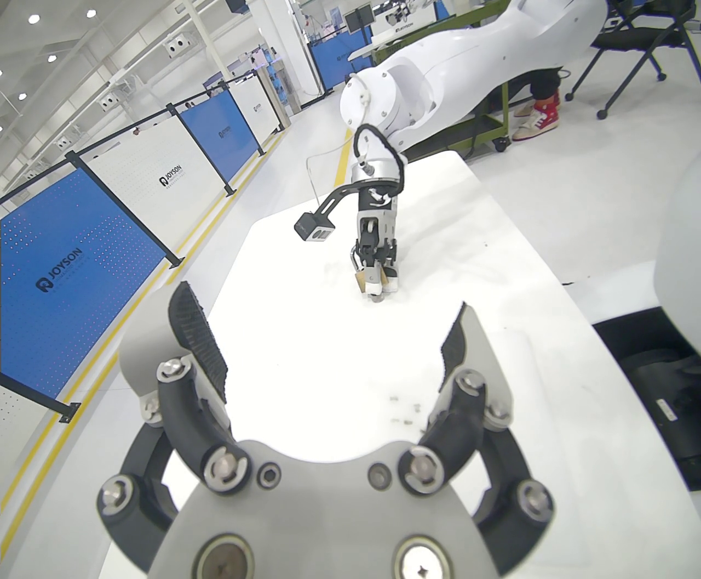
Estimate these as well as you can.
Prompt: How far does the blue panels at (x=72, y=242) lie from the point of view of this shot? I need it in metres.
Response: 1.68

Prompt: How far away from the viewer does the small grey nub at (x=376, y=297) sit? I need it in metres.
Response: 0.40

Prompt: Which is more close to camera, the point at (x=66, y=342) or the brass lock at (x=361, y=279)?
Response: brass lock at (x=361, y=279)

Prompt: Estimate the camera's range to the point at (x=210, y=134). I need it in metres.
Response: 3.14

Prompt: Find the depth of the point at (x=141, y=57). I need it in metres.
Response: 3.98

